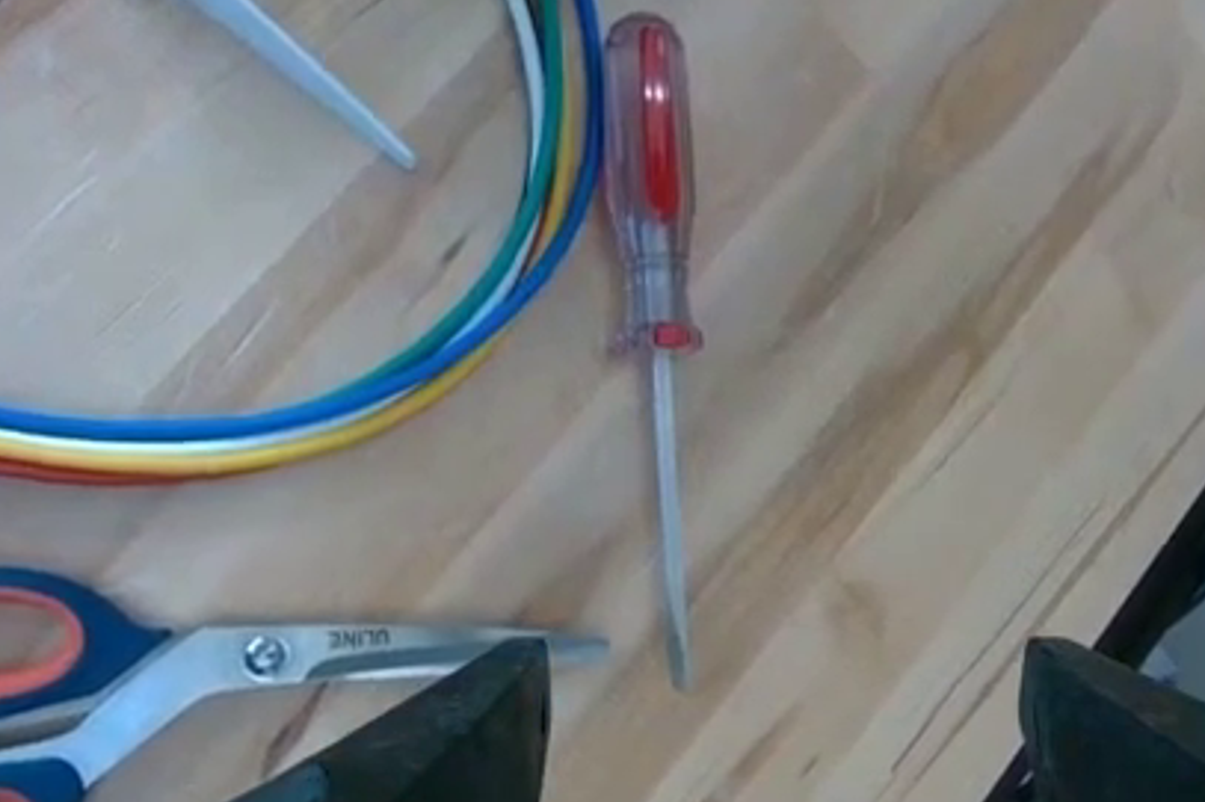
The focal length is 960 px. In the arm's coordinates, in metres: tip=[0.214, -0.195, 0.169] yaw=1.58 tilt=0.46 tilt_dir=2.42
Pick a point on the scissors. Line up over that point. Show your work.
Scissors: pixel (39, 673)
Spot straight below the gripper: (555, 574)
Gap right in the picture ≈ -0.130 m
Gap up in the picture ≈ -0.022 m
Picture right, in the arm's axes = (cos(yaw), sin(yaw)) = (cos(1.58), sin(1.58)) = (-0.009, 1.000)
Picture up, in the arm's axes = (-sin(yaw), cos(yaw)) = (-1.000, -0.009)
Move = gap right · picture right + gap up · picture up = -0.130 · (-0.009, 1.000) + (-0.022) · (-1.000, -0.009) = (0.023, -0.130) m
Goal = tip + move = (0.214, -0.195) + (0.023, -0.130) = (0.237, -0.325) m
Length of the move = √(0.023² + (-0.130)²) = 0.132 m
Lined up already (within 0.02 m)? 0.132 ≥ 0.02, so no
